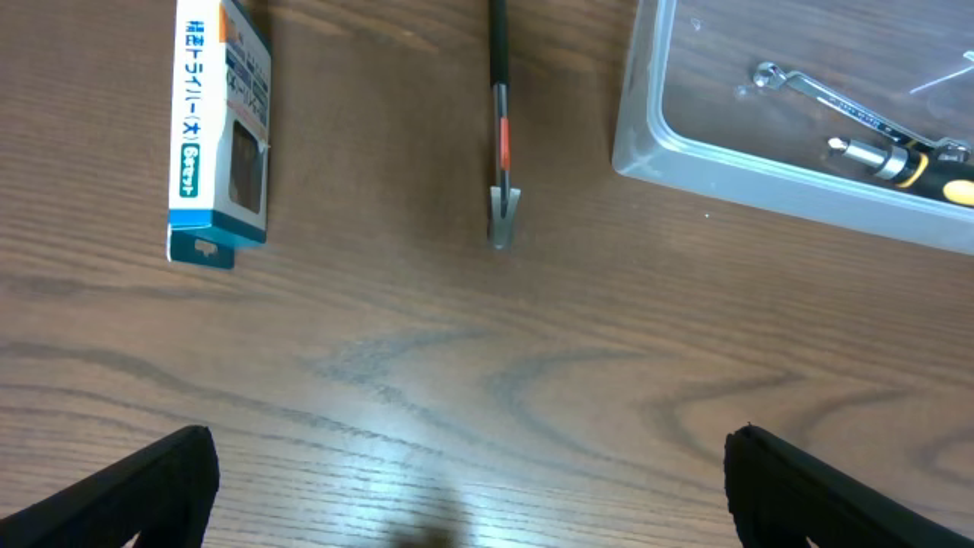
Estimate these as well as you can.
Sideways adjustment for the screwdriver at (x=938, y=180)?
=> Right: 31.2 cm.
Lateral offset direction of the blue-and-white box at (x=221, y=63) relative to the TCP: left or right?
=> Left.
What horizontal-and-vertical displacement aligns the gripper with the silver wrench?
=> Right: 20.2 cm / up: 4.4 cm.
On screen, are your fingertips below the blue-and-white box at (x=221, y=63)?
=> Yes.
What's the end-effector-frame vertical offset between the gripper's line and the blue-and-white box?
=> Up: 5.9 cm.
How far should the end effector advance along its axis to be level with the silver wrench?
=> Approx. 31.1 cm.
